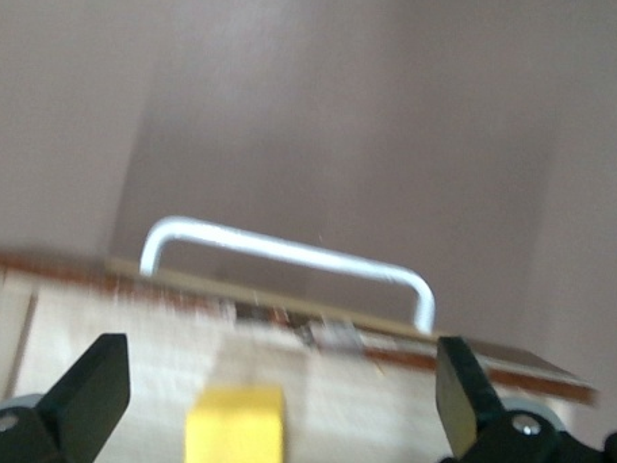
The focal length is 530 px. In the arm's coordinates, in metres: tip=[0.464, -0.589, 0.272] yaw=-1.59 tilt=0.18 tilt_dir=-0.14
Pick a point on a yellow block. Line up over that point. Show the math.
Yellow block: pixel (234, 424)
Where the gripper would land: (298, 266)
Error right in the image ≈ -0.035 m
Error up in the image ≈ -0.072 m
Image right, in the arm's axes = (cos(yaw), sin(yaw)) = (cos(-1.59), sin(-1.59)) = (-0.019, -1.000)
Image up, in the arm's axes = (-sin(yaw), cos(yaw)) = (1.000, -0.019)
Move = error right * image right + error up * image up = -0.035 * (-0.019, -1.000) + (-0.072) * (1.000, -0.019) = (-0.071, 0.036) m
Goal = tip + move = (0.464, -0.589) + (-0.071, 0.036) = (0.393, -0.553) m
Distance to move = sqrt((-0.071)^2 + 0.036^2) = 0.080 m
Lined up before the move (within 0.02 m)? 0.080 >= 0.02, so no
